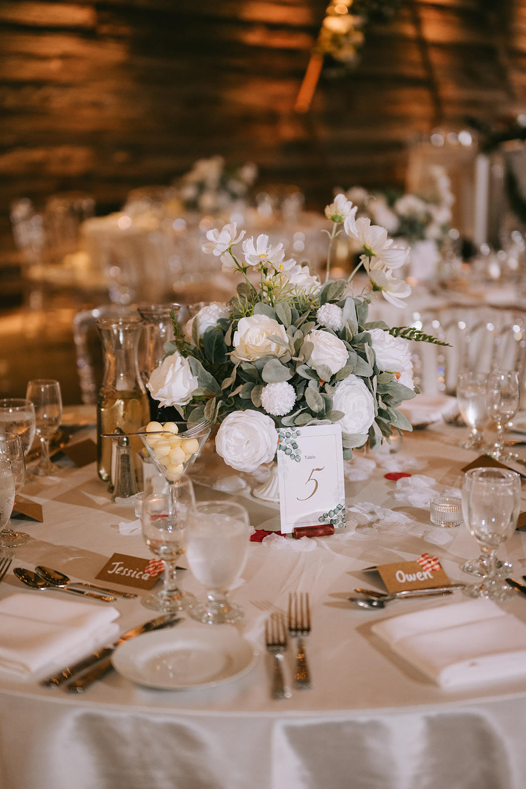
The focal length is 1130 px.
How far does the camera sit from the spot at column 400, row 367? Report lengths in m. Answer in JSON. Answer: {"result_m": 1.60}
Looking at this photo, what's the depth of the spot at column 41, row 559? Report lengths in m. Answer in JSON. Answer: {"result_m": 1.55}
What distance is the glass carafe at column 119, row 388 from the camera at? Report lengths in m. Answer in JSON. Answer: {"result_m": 1.76}
